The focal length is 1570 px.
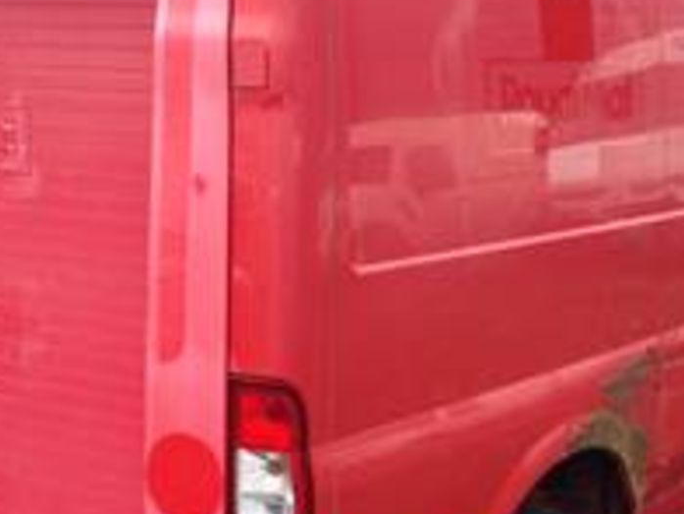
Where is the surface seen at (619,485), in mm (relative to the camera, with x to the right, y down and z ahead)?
(720, 590, 4037)

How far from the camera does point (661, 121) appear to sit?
4.06m

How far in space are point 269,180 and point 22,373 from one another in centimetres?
92

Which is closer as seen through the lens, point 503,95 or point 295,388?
point 295,388

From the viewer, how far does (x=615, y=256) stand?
12.6 ft

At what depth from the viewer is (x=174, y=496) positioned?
2.95 meters

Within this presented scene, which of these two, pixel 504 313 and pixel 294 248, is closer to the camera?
pixel 294 248

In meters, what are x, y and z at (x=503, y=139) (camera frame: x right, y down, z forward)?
(0.35, -0.25, 3.38)

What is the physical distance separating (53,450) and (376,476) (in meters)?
0.78

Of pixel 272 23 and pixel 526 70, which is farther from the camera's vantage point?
pixel 526 70

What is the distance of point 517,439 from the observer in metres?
3.48

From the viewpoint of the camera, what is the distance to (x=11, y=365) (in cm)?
342

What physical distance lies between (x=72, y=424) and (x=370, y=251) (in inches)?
31.9

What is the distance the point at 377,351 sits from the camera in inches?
119

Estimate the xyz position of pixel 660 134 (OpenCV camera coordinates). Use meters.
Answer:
(0.82, -0.31, 4.05)

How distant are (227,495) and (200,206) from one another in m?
0.53

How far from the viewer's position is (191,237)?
2.87 m

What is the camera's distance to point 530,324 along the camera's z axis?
3510 mm

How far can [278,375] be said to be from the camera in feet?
9.28

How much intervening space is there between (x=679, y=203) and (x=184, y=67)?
5.84 feet

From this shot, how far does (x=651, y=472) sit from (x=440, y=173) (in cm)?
138
